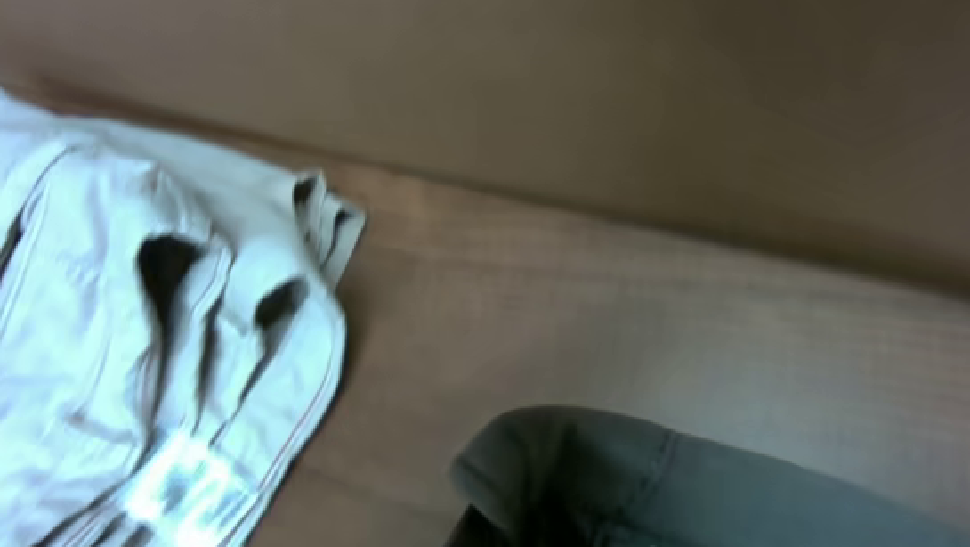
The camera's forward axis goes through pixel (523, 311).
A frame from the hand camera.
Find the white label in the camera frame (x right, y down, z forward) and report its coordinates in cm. (-15.2, 8.4, 26.2)
